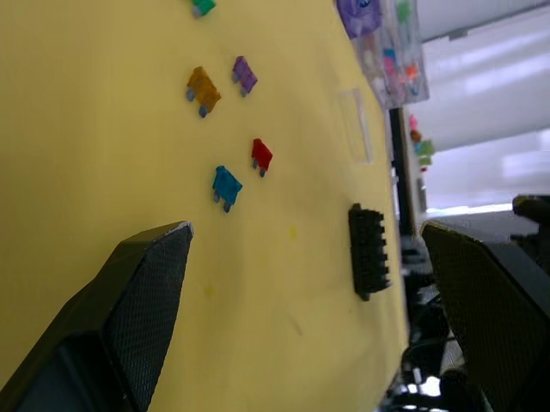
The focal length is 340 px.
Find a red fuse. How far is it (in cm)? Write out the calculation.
Location: (262, 156)
Opposite edges: (262, 141), (262, 176)
Apparent size = 176 - 141 = 35 px
Actual size ≈ 2.1 cm
Depth = focal length * actual size / apparent size = 340 * 2.1 / 35 = 20.4 cm
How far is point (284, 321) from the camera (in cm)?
20.0
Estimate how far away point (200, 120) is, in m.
0.154
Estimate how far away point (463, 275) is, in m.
0.078
